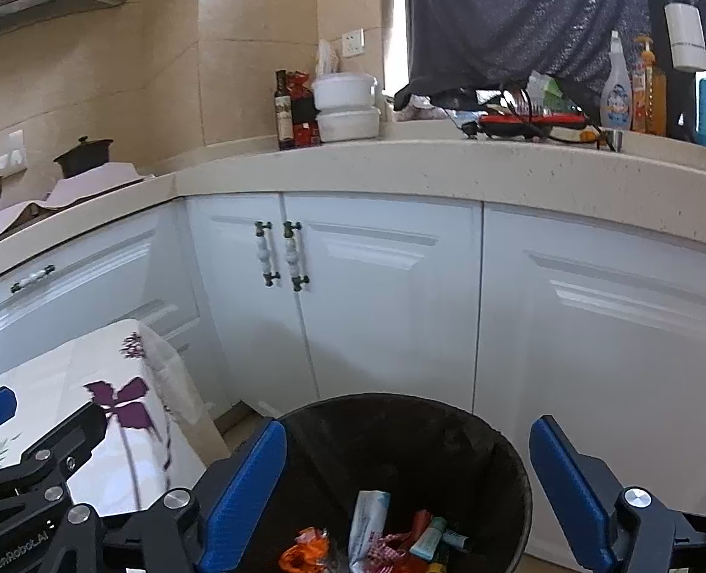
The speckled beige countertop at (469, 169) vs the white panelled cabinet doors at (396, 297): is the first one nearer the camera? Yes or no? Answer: yes
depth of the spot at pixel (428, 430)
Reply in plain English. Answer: About 36.6 centimetres from the camera.
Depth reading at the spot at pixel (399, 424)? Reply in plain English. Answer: The spot at pixel (399, 424) sits about 38.2 centimetres away.
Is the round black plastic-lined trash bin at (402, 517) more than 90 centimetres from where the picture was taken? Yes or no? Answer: no
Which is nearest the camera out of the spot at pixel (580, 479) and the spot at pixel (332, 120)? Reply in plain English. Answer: I'd say the spot at pixel (580, 479).
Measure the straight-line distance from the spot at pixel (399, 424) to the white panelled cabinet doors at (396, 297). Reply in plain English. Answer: It comes to 19.0 centimetres.
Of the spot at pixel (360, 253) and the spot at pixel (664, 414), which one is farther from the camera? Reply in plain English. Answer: My answer is the spot at pixel (360, 253).
